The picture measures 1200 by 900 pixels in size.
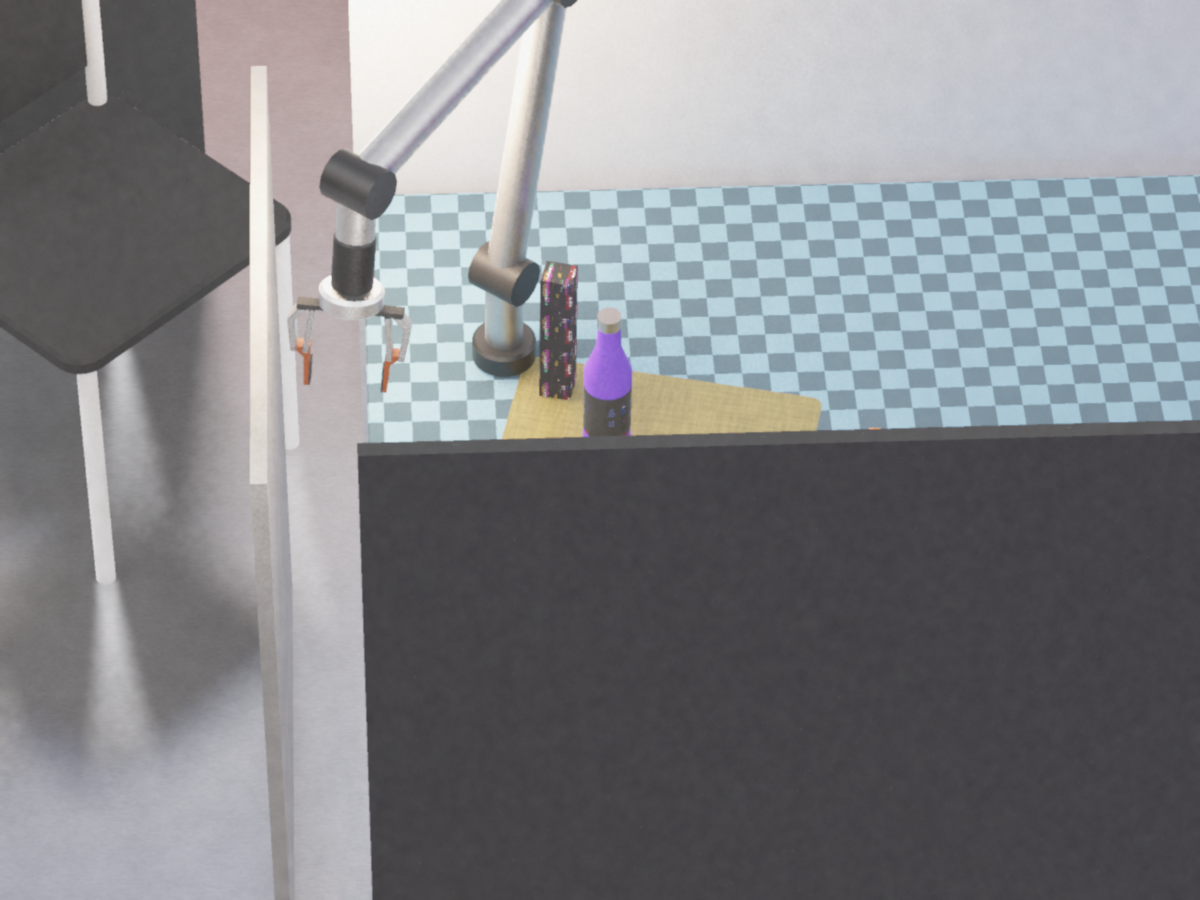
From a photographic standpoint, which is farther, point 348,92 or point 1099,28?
point 348,92

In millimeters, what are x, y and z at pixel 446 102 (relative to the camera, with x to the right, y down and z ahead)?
(-183, -414, 5241)

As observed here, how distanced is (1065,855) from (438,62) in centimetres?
133.3

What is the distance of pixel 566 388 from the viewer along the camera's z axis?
5.624 metres

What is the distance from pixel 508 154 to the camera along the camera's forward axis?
5.471m

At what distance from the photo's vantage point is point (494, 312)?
560.8 centimetres

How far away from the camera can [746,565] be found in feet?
16.301

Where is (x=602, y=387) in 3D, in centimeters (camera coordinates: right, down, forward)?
(0.3, -7.8, 546.4)

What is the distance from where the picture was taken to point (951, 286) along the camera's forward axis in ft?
19.030

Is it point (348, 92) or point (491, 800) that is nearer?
point (491, 800)

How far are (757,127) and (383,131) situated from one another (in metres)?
0.817

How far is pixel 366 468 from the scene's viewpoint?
189.91 inches

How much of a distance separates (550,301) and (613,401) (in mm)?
153

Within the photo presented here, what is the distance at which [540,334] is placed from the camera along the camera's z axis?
5565 mm

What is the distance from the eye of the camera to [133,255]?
20.597 feet

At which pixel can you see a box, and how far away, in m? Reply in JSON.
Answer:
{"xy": [558, 330], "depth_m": 5.553}

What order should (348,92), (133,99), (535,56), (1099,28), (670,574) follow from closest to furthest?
(670,574) → (535,56) → (1099,28) → (133,99) → (348,92)

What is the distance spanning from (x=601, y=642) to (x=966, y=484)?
0.471m
